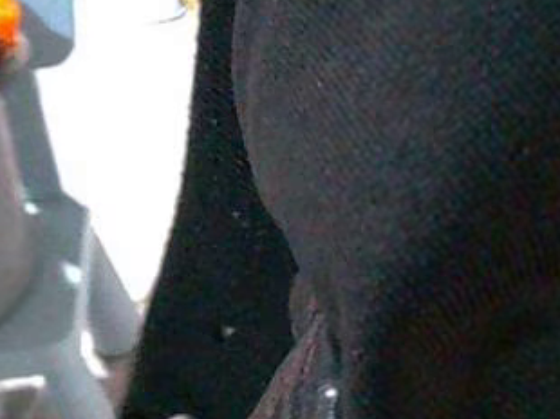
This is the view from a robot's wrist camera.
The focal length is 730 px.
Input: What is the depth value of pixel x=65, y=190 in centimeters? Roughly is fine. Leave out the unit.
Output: 99
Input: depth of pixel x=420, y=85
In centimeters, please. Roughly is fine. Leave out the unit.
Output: 5
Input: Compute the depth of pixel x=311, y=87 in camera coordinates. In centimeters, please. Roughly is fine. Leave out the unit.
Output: 6
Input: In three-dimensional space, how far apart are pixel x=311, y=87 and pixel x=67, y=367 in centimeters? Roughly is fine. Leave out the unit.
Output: 83
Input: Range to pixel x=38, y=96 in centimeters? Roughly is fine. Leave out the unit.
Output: 94
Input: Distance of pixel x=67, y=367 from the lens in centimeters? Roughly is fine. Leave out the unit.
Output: 84
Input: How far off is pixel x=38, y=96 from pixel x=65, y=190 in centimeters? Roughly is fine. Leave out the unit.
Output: 12
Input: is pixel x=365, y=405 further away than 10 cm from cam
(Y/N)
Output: N.
